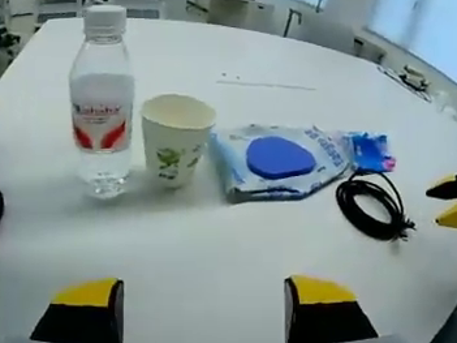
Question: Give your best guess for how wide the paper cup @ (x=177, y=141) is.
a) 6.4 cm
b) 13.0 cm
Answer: a) 6.4 cm

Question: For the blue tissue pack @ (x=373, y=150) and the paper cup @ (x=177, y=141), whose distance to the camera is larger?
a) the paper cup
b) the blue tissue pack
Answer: b) the blue tissue pack

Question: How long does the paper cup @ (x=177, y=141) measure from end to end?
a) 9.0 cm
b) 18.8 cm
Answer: a) 9.0 cm

